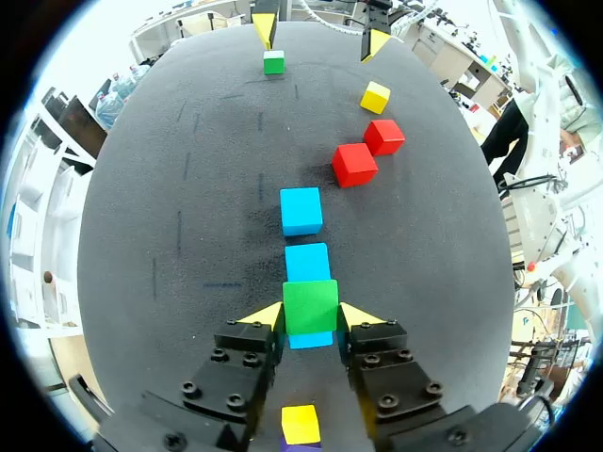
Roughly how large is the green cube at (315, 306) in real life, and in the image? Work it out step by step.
Real span ≈ 2.9 cm
Endpoints: (285, 308), (338, 305)
Span in the image = sqrt((338 - 285)^2 + (308 - 305)^2) = 53 px
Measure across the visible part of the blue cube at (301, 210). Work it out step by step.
Real span ≈ 2.9 cm
Endpoints: (282, 212), (320, 210)
Span in the image = sqrt((320 - 282)^2 + (212 - 210)^2) = 38 px
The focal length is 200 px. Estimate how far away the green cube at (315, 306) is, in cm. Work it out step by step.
Distance = focal length * real span / span in the image = 200 * 2.9 / 53 = 10.9 cm
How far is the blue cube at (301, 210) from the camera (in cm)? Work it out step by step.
Distance = focal length * real span / span in the image = 200 * 2.9 / 38 = 15.3 cm
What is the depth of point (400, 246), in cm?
18.3
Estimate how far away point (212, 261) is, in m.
0.16
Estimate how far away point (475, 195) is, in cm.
21.7
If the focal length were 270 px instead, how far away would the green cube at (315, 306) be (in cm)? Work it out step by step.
Distance = focal length * real span / span in the image = 270 * 2.9 / 53 = 14.8 cm
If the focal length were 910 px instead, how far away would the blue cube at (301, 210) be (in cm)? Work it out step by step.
Distance = focal length * real span / span in the image = 910 * 2.9 / 38 = 69.4 cm
